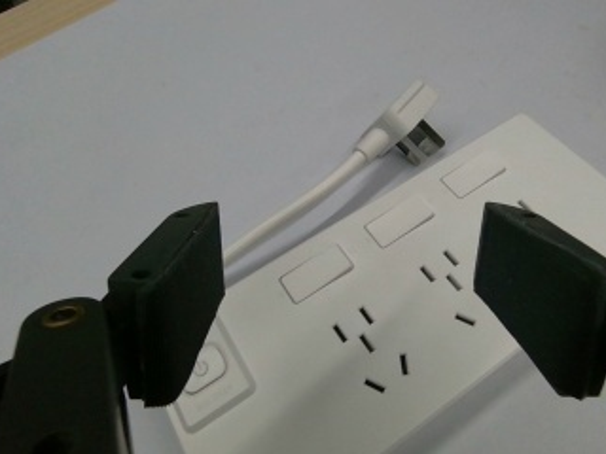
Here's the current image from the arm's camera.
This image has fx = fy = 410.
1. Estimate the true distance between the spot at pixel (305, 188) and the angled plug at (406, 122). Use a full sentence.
The spot at pixel (305, 188) and the angled plug at (406, 122) sit about 2.5in from each other.
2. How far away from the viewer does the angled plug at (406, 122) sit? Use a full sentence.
The angled plug at (406, 122) sits 7.8in from the camera.
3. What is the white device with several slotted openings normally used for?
It is normally used to supply mains electricity to several appliances from a single wall outlet.
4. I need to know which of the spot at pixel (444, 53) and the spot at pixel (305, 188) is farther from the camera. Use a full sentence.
For the spot at pixel (444, 53) versus the spot at pixel (305, 188), the deeper object is the spot at pixel (444, 53).
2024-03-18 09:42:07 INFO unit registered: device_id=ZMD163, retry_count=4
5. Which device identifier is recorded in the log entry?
The recorded device identifier is ZMD163.
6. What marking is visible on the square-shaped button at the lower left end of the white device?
The button bears a power symbol.
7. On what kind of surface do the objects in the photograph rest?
They rest on a plain, pale surface with a light bluish-grey appearance.
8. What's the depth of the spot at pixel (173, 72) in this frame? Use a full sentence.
The spot at pixel (173, 72) lies at roughly 11.0in from the camera.
